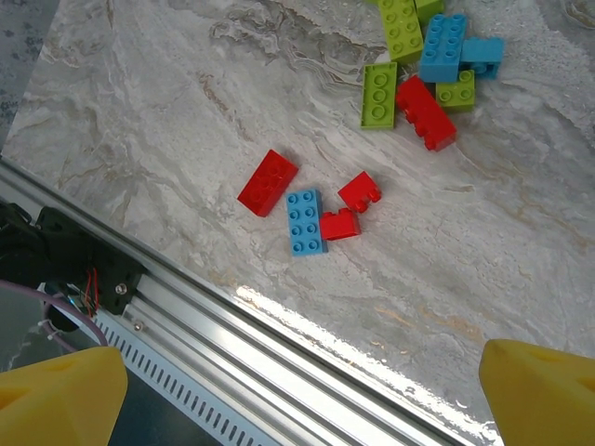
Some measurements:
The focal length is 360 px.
What's the camera's distance to the blue brick seen at (444, 34)?
Its depth is about 31.7 centimetres.
side-to-side offset of the lime green brick seen at (381, 74) from fingertips
About 8.0 centimetres to the right.
Tell me the sideways offset of the blue brick seen at (444, 34) relative to the end effector.
It comes to 12.9 centimetres to the right.
What vertical offset, in the gripper frame, lies between the lime green brick seen at (381, 74) and the gripper's approach axis?
About 5.3 centimetres up.
The blue brick seen at (444, 34) - up or down from the gripper's centerline in the wrist image?
Move up in the image.
What's the along-axis gap between the gripper tips and the lime green brick seen at (381, 74)?
About 30.8 centimetres, forward only.
